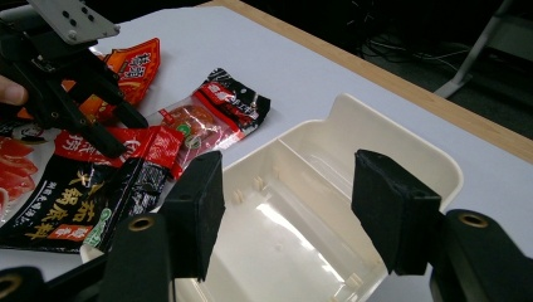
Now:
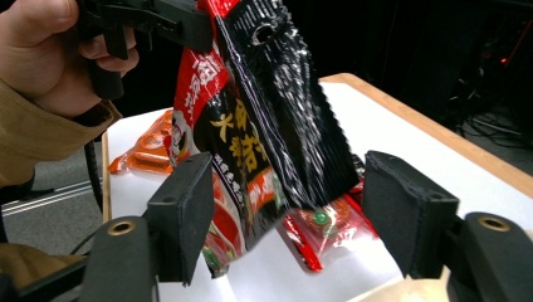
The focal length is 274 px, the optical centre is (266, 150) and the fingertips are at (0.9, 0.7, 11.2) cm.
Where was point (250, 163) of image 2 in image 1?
out of view
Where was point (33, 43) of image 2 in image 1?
out of view
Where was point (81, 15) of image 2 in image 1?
out of view
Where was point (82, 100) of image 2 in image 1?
out of view
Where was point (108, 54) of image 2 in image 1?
out of view
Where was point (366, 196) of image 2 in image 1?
[45, 19]
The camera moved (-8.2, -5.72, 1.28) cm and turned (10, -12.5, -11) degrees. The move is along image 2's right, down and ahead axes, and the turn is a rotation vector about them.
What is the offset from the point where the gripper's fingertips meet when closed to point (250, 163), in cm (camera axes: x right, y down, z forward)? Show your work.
Match in image 1: out of view, so can't triangulate
Depth by eye ≈ 14.2 cm
Right of the camera = (x − centre x) × depth / focal length = (250 − 266) × 14.2 / 274 = -0.8 cm
Down from the camera = (y − centre y) × depth / focal length = (163 − 150) × 14.2 / 274 = 0.7 cm
Offset = (right, down, depth) − fingertips = (-0.8, 0.7, 14.2) − (0.9, 0.7, 11.2) = (-1.7, 0.0, 3.0) cm
Would closing now pinch that exact spot? no
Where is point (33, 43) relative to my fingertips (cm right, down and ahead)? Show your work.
Match in image 1: out of view, so can't triangulate
Depth by eye ≈ 19.1 cm
Right of the camera ≈ -16.4 cm
Down from the camera ≈ -7.6 cm
Offset = (right, down, depth) − fingertips = (-16.4, -7.6, 19.1) − (0.9, 0.7, 11.2) = (-17.3, -8.3, 7.9) cm
Would closing now pinch that exact spot? no
